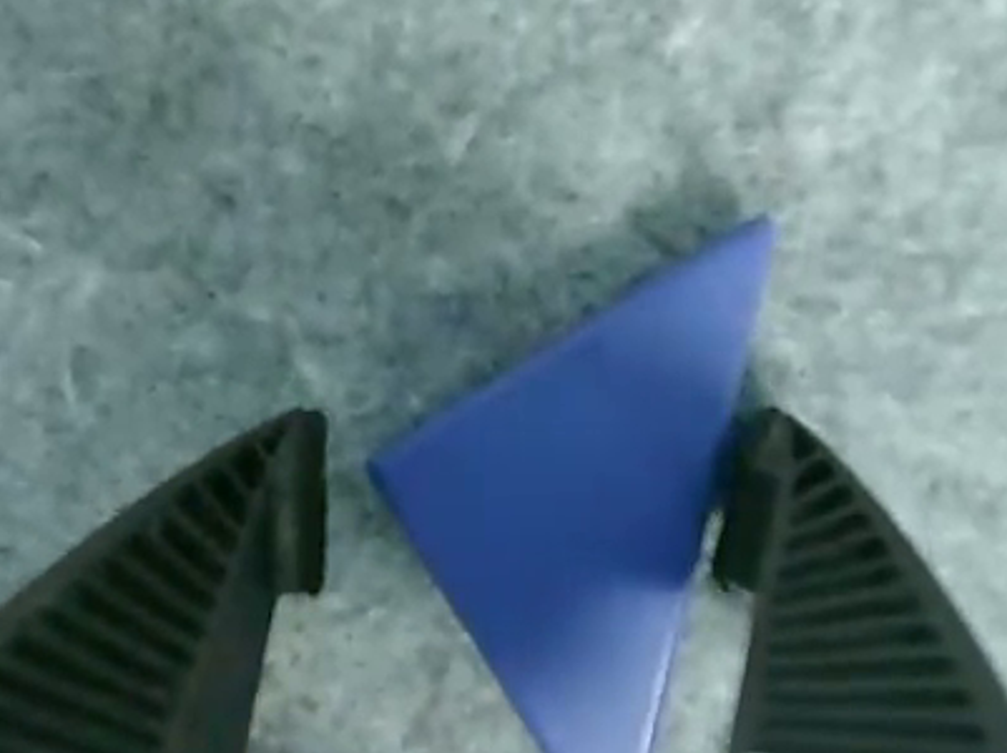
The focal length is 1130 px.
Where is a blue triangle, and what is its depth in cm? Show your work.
Position in the image: (551, 500)
Endpoints: (384, 451), (700, 530)
Size in pixels = sqrt((700 - 384)^2 + (530 - 451)^2) = 326 px
True size: about 3.2 cm
Depth = focal length * true size / size in pixels = 1130 * 3.2 / 326 = 11.1 cm
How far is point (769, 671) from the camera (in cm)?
8.7
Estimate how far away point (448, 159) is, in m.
0.121
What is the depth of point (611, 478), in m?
0.112
